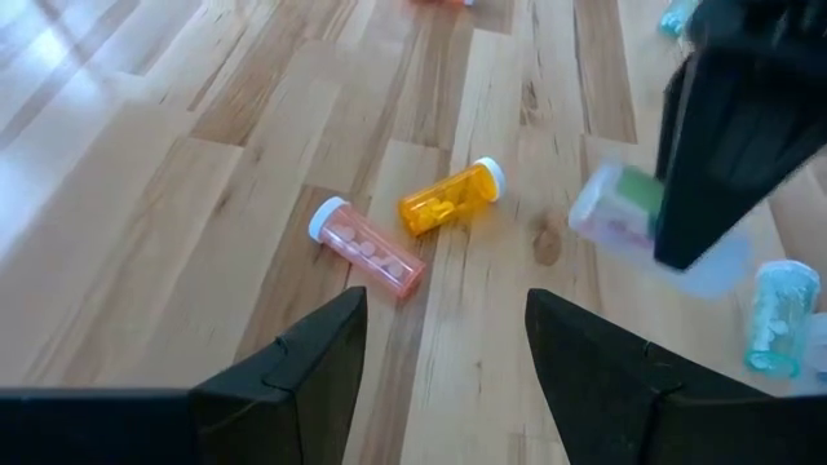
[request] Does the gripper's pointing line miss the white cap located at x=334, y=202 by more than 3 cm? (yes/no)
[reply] yes
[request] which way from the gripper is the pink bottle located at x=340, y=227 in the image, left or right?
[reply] left
